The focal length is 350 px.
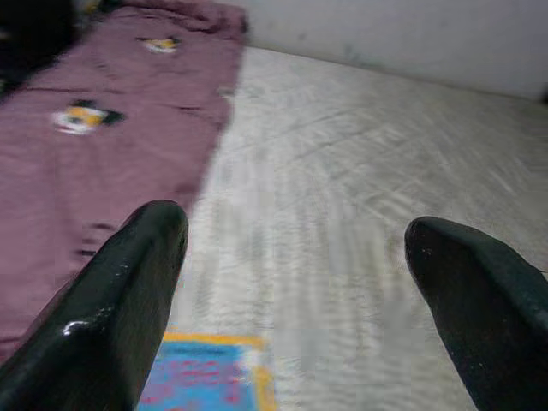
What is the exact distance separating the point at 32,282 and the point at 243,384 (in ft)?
0.903

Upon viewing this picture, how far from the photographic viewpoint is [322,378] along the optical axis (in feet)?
1.362

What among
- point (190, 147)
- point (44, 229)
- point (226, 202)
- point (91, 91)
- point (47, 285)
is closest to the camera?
point (47, 285)

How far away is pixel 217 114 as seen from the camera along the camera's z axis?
0.803 meters

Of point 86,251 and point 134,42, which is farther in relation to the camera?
point 134,42

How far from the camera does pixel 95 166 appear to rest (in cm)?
58.6

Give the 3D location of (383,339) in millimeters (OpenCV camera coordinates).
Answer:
(143, 183, 468)

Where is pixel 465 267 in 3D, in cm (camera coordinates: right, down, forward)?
(4.0, 1.4, 7.4)

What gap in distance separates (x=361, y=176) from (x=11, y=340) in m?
0.643

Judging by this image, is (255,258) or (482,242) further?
(255,258)

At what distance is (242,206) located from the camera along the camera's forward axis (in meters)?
0.613

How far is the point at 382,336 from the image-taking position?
1.550 feet

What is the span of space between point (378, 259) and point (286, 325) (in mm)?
210

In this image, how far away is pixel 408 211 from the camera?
0.695 meters

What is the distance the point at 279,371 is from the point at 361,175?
0.472 metres

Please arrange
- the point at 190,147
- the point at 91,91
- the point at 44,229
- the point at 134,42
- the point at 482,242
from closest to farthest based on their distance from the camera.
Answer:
the point at 482,242 < the point at 44,229 < the point at 190,147 < the point at 91,91 < the point at 134,42

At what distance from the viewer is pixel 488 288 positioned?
0.067 m

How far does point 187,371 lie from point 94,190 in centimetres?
32.3

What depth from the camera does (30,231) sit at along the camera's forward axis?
46.1 centimetres

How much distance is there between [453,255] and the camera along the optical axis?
79 mm

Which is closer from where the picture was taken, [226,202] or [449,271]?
[449,271]

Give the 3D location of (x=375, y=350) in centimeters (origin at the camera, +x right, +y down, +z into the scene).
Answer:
(12.9, 19.2, 45.4)

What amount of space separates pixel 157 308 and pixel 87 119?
73.6 centimetres
